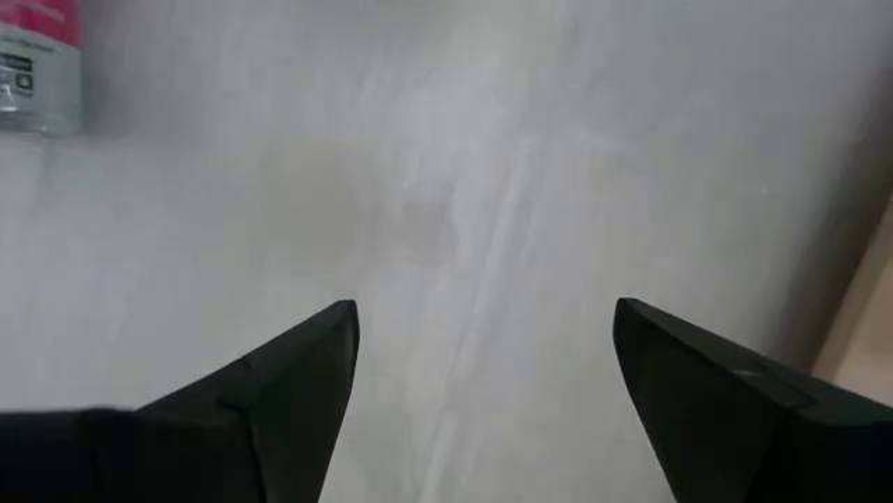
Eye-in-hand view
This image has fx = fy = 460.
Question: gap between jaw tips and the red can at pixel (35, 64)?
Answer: 16.4 centimeters

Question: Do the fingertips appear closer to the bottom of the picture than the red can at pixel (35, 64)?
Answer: yes

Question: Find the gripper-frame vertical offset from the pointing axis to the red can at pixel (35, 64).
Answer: up: 6.1 centimeters

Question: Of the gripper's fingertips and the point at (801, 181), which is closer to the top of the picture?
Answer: the point at (801, 181)

